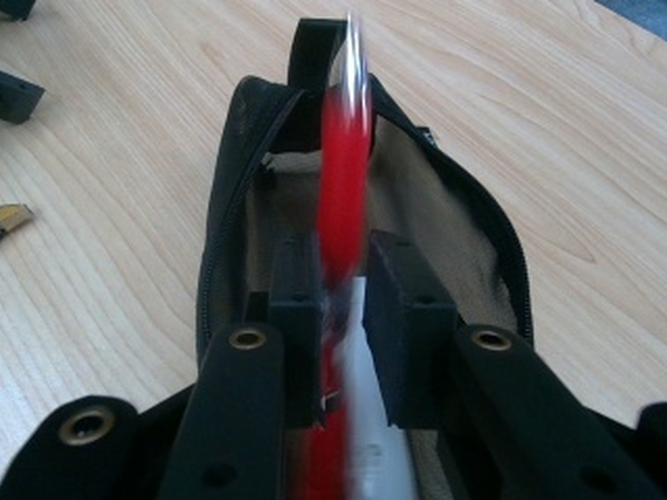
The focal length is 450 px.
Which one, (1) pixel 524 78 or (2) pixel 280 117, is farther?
(1) pixel 524 78

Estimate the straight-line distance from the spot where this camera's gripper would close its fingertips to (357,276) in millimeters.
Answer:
13

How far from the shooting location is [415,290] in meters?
0.082

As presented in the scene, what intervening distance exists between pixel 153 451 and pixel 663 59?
0.375 metres

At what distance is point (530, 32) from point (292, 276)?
0.986ft

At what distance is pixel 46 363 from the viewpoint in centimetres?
16.9

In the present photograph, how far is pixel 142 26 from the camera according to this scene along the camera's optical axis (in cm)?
27.4

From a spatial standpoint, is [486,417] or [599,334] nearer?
[486,417]

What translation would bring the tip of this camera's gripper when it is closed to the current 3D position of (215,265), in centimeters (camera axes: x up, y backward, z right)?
(0.4, -1.3, -3.3)

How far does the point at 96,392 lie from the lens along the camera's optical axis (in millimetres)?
167

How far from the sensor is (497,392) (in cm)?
6.3

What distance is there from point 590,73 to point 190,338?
0.939 ft

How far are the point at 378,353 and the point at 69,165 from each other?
198mm

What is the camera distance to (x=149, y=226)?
205 millimetres

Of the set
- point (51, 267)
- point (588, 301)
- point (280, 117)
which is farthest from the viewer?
point (588, 301)

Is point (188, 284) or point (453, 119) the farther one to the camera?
point (453, 119)

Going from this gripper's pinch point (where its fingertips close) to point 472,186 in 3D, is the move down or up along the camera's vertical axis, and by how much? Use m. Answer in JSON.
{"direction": "up", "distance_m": 0.027}

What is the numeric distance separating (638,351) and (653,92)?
0.177m

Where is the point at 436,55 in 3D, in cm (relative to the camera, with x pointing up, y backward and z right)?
(12.2, -28.8, 6.4)

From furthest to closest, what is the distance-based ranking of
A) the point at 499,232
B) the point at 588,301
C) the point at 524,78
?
the point at 524,78, the point at 588,301, the point at 499,232

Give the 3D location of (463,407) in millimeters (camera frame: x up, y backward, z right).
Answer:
(-24, -72, 20)

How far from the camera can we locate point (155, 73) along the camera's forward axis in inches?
10.00

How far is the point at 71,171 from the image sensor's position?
0.215m

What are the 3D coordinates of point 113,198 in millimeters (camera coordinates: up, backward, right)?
(25, -210, -106)

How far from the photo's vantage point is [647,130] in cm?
27.4

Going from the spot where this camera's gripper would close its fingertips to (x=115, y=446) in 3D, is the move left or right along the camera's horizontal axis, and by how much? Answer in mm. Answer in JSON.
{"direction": "left", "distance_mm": 27}

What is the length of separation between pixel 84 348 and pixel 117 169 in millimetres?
92
